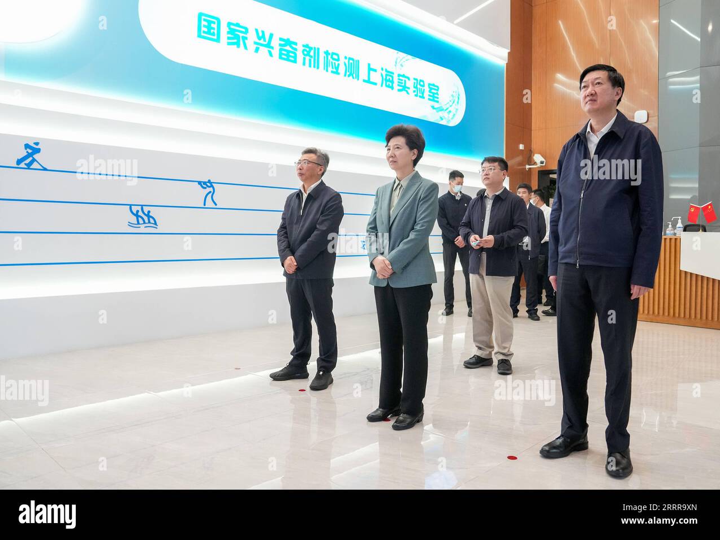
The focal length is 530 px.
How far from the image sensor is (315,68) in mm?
5924

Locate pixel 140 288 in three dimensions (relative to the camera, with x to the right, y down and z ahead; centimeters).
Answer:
(-188, 16, 456)

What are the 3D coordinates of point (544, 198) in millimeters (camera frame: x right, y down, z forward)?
(2933, -1130, 8472)

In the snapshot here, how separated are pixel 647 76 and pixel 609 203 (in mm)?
7473

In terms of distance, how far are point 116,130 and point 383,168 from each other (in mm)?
3311

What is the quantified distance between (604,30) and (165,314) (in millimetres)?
8148

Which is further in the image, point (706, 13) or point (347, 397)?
point (706, 13)

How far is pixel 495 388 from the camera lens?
334cm

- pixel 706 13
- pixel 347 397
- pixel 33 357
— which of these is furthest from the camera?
pixel 706 13

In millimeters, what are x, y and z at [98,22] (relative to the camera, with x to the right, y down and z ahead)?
(-2132, -2021, 4344)

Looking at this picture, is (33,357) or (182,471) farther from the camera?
(33,357)

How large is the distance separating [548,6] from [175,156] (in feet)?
25.2

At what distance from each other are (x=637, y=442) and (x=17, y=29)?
15.8ft

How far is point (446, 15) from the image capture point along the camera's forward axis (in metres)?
7.31

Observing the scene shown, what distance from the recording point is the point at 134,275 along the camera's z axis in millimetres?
4532

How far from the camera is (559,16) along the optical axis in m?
9.24

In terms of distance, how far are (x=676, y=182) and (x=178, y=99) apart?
6.86 metres

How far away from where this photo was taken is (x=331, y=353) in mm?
3400

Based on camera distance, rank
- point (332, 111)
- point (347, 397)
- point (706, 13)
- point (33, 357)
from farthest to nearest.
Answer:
point (706, 13)
point (332, 111)
point (33, 357)
point (347, 397)

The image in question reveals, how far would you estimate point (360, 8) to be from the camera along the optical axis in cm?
634

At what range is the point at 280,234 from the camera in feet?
11.8

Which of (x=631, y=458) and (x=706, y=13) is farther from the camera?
(x=706, y=13)
